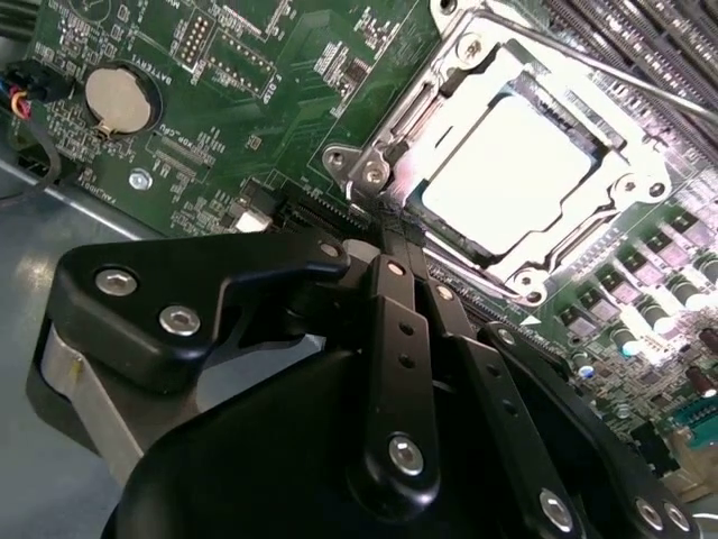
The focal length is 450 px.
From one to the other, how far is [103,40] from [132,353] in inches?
4.44

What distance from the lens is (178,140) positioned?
148 millimetres

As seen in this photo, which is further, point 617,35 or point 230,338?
point 617,35

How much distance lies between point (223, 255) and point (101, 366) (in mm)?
32

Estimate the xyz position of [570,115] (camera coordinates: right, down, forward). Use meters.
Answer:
(0.066, -0.047, 0.136)

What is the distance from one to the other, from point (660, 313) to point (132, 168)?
0.203 m

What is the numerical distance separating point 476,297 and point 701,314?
92 millimetres

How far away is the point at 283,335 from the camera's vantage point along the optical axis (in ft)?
0.357

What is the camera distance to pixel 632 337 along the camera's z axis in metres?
0.177

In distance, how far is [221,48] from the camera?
13.3cm

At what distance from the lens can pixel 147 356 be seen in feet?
0.219

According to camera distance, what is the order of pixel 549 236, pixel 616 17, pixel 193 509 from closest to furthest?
pixel 193 509, pixel 616 17, pixel 549 236

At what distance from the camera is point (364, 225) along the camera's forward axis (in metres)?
0.160

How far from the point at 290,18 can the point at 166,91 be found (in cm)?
4.6

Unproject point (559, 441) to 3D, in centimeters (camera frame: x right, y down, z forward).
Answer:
(4.3, 3.7, 9.4)

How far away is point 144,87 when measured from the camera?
0.443 feet

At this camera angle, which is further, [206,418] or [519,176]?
[519,176]

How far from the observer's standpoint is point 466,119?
134 mm

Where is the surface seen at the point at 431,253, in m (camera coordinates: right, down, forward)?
(0.027, -0.005, 0.164)

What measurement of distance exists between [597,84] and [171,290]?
13.2 centimetres

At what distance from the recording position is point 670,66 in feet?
0.422

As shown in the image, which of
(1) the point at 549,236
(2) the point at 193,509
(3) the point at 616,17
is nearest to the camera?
(2) the point at 193,509

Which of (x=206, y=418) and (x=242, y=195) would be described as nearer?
(x=206, y=418)
